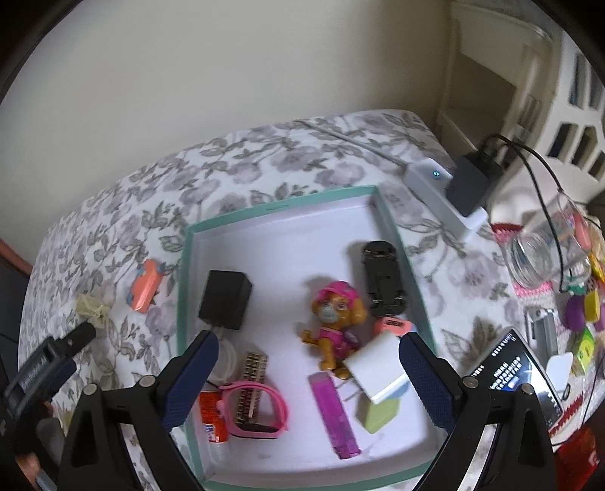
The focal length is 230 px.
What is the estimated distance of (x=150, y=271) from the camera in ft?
0.820

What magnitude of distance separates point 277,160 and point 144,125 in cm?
33.6

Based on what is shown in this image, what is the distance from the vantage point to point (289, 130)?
367 millimetres

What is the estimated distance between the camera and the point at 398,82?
1.087 ft

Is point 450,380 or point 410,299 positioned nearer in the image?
point 450,380

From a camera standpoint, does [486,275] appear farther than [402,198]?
No

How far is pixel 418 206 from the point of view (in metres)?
0.262

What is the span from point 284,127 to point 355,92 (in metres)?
0.160

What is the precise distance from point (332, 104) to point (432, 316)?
414mm

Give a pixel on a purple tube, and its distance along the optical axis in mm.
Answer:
(335, 414), 169 mm

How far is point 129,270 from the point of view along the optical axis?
0.930ft

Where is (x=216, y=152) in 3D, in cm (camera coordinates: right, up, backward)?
(-16.7, 21.0, -37.0)

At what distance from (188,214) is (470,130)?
1.758 feet

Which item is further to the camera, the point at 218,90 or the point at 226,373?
the point at 218,90

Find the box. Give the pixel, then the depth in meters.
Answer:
[280,206], 0.258 meters

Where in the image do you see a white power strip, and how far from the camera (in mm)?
(427,174), 248 mm

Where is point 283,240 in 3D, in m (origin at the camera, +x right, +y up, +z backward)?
(-0.026, 0.029, -0.262)

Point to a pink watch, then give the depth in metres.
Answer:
[253, 410], 0.172 metres

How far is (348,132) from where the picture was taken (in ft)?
1.135

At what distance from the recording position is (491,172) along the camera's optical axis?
15.8 cm

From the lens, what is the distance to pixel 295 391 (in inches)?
7.49

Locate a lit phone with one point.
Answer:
(514, 374)

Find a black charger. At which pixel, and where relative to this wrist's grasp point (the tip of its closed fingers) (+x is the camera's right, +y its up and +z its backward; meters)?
(226,300), offset (-0.076, 0.004, -0.076)
